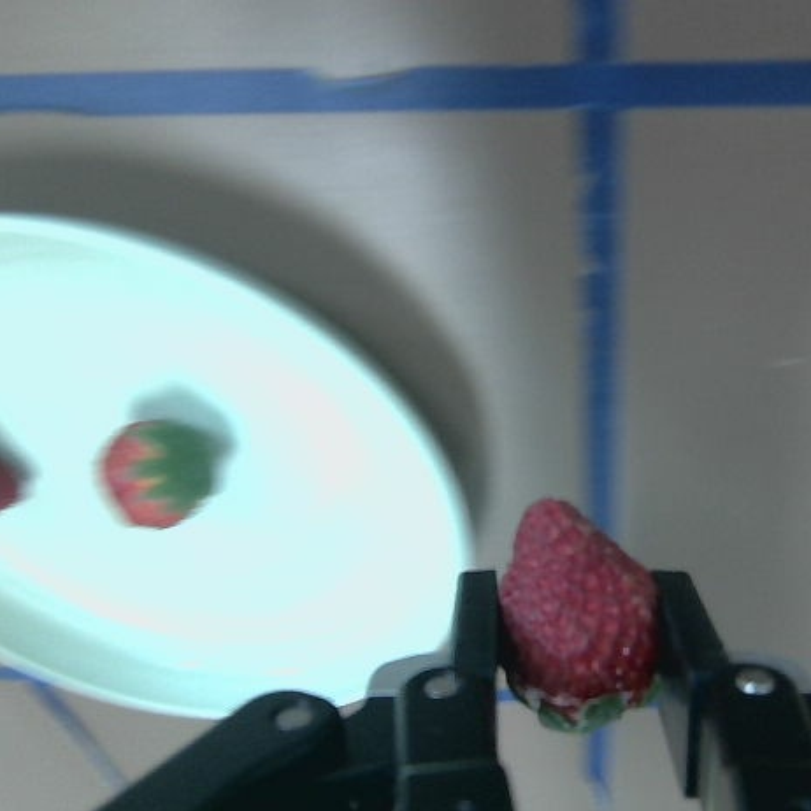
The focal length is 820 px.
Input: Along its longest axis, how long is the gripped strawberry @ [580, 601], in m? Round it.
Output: Measured along its longest side, the gripped strawberry @ [580, 601] is about 0.03 metres.
